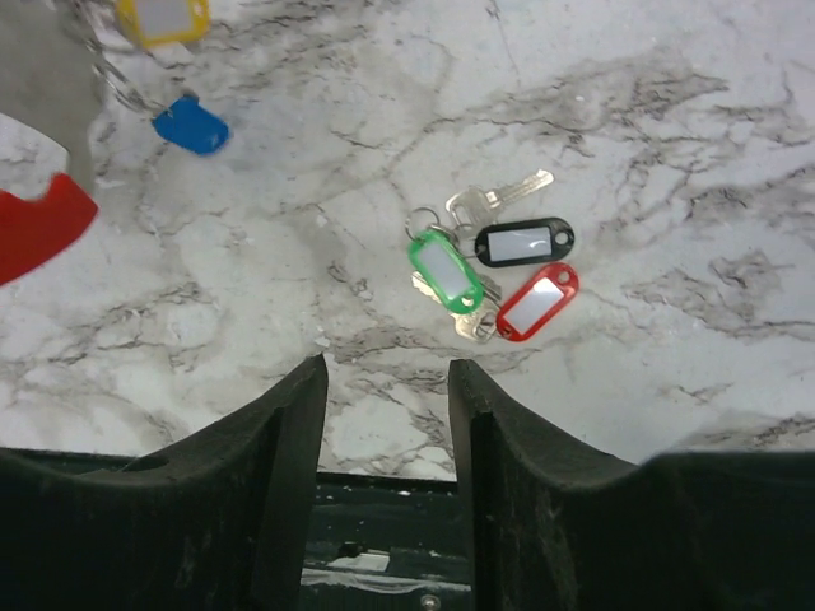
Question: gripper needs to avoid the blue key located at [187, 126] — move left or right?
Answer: right

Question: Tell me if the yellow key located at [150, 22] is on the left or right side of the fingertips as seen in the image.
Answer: left

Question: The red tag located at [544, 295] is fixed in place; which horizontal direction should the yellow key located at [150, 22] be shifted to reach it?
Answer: right

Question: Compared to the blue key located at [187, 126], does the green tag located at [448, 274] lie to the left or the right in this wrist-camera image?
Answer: right

